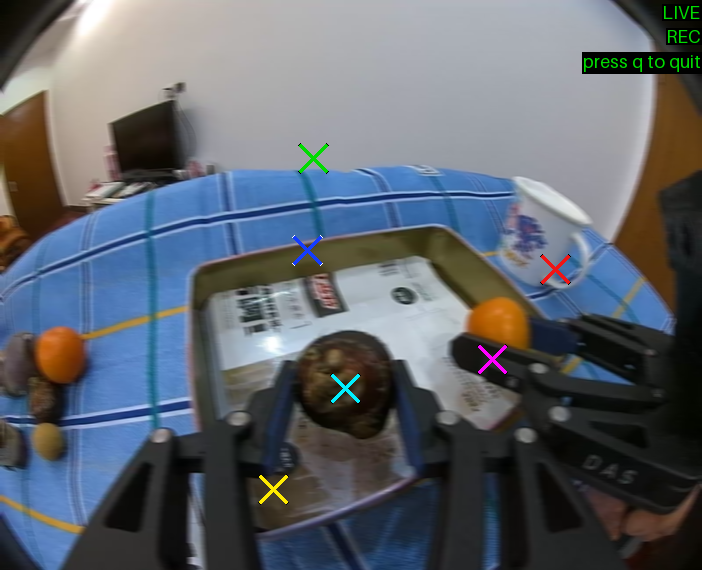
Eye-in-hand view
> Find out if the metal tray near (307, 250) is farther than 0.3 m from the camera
no
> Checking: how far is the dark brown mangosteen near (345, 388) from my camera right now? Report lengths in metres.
The picture puts the dark brown mangosteen near (345, 388) at a depth of 0.094 m.
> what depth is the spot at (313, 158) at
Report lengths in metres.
The camera sees the spot at (313, 158) at a depth of 1.162 m.
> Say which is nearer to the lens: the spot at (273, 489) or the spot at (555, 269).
Of the spot at (273, 489) and the spot at (555, 269), nearest the camera position is the spot at (273, 489).
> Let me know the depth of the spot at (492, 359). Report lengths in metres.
The picture puts the spot at (492, 359) at a depth of 0.102 m.
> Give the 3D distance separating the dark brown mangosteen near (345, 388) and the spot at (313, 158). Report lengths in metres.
Straight-line distance, the dark brown mangosteen near (345, 388) to the spot at (313, 158): 1.295 m.
